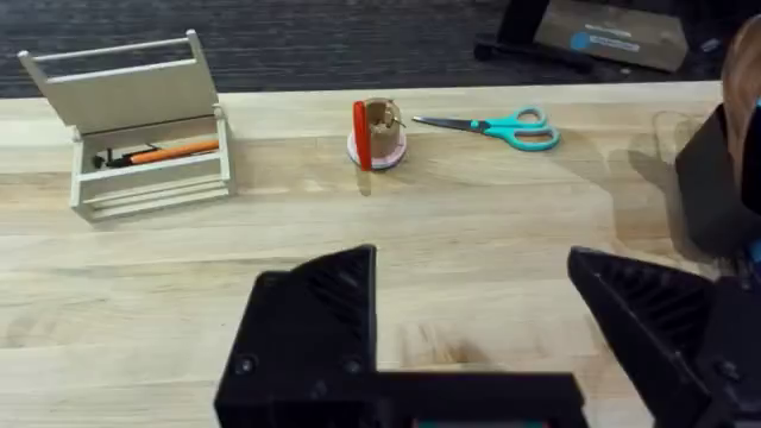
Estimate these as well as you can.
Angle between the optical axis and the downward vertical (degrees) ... 28 degrees
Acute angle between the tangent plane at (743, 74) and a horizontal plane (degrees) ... 46 degrees
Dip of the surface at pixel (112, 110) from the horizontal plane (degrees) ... 81 degrees
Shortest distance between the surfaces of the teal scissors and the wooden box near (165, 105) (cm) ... 25.4 cm
